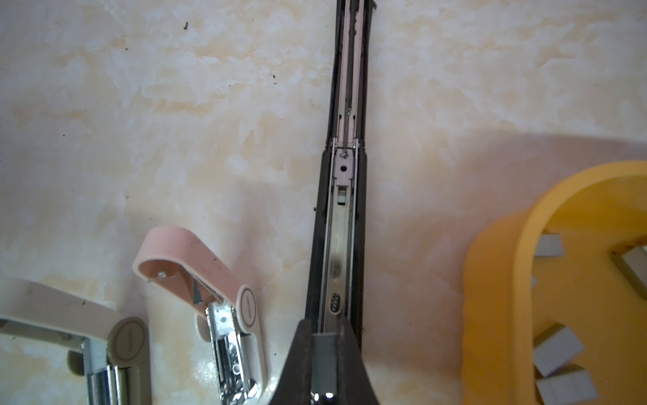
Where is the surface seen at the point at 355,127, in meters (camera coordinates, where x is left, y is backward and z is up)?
(-0.021, -0.142, 0.044)

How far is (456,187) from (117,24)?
32.4cm

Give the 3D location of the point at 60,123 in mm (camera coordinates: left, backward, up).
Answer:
(224, -194, 64)

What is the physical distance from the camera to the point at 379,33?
0.184 metres

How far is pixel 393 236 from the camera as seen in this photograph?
0.152 metres

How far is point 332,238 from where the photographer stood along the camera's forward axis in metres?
0.128

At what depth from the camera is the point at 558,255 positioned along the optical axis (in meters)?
0.133

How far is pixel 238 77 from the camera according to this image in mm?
188

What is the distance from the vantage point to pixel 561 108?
159mm

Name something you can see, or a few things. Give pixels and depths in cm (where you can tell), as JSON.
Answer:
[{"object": "yellow tray", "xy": [497, 280]}, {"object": "long black stapler", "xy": [344, 210], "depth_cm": 13.1}, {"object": "olive stapler", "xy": [104, 343], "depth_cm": 13.1}, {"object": "pink-and-white stapler", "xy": [224, 316], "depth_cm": 13.0}]

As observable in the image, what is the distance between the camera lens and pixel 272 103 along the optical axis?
180 mm

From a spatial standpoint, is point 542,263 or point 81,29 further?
point 81,29

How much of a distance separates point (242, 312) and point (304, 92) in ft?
0.500

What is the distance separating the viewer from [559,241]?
5.30 inches

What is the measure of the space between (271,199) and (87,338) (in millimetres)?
132

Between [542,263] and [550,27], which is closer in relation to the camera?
[542,263]

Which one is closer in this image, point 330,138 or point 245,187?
point 330,138

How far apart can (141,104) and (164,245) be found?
16.2cm
